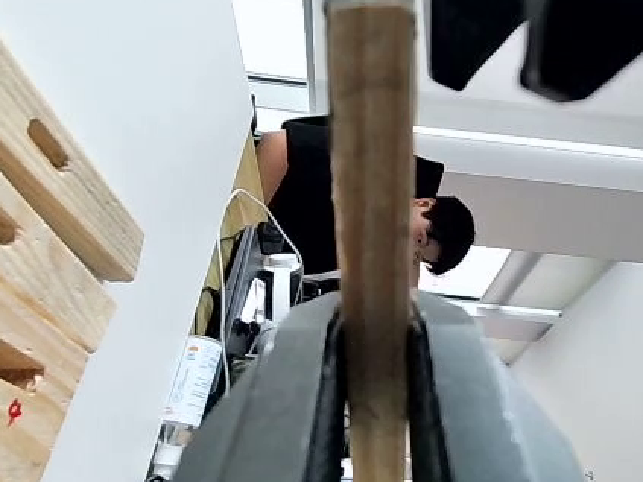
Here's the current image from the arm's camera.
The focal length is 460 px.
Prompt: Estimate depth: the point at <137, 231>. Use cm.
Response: 32.2 centimeters

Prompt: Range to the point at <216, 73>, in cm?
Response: 51.6 centimeters

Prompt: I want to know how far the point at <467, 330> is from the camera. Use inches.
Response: 3.0 inches

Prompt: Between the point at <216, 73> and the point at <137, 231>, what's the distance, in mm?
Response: 258 millimeters

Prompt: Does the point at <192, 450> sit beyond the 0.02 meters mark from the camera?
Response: yes

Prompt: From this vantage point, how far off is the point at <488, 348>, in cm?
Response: 7.1 centimeters

